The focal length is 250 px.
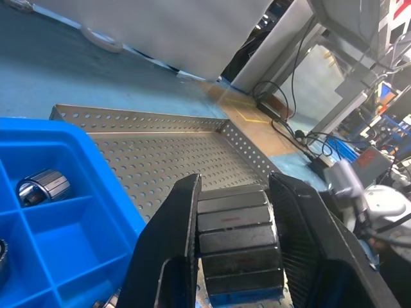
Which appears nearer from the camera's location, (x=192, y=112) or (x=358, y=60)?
(x=192, y=112)

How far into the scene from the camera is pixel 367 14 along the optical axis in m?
0.662

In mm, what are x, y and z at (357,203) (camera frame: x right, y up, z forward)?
(180, -56, 297)

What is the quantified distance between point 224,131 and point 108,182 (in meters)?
0.407

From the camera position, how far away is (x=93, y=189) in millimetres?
193

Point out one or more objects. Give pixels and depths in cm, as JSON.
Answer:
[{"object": "dark ribbed roller", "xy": [236, 241], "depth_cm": 7.5}]

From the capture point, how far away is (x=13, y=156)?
0.188m

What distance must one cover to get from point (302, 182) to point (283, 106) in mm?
1086

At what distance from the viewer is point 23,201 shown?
181 millimetres

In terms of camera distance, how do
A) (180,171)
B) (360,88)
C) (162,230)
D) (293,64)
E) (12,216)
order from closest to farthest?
(162,230) → (12,216) → (180,171) → (360,88) → (293,64)

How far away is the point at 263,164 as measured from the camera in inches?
21.15

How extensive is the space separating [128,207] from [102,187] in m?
0.026

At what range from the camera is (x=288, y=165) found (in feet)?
2.260

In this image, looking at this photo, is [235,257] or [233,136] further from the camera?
[233,136]

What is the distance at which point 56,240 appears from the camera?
189 mm

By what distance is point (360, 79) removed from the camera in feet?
3.049

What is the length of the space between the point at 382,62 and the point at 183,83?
72.2 cm

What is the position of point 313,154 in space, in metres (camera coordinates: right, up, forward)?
(0.417, 0.010, 0.968)
